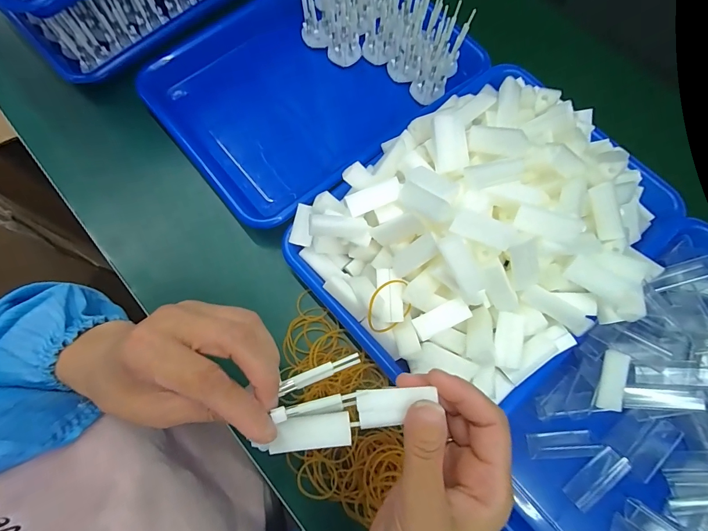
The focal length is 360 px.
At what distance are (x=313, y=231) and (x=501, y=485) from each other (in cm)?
20.4

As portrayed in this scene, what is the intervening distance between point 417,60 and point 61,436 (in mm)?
457

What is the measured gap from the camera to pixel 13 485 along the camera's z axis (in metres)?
0.185

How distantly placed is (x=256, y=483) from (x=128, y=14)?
0.544m

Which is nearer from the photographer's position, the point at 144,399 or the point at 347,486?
the point at 144,399

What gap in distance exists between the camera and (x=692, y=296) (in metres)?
0.311

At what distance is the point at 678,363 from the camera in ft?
0.978

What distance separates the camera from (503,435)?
7.60 inches

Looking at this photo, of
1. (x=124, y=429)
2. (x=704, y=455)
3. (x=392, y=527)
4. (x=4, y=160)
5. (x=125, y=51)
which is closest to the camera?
(x=392, y=527)

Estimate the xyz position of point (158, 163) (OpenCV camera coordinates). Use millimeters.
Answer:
(-283, -148, 523)

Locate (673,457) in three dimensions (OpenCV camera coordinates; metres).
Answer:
(0.260, 0.157, 0.295)

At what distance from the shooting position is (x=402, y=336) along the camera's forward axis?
307mm

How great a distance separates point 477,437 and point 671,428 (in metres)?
0.223

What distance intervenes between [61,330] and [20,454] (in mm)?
81

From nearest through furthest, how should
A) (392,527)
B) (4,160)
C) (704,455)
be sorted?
(392,527) → (704,455) → (4,160)

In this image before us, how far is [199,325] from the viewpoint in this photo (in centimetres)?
19.5

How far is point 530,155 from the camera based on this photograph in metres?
0.282

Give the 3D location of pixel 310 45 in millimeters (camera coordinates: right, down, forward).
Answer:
(-52, -264, 432)

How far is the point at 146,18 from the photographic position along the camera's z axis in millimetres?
431

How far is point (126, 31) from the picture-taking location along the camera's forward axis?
0.417 metres

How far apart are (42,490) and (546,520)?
1.141 ft

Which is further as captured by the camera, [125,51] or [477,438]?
[125,51]
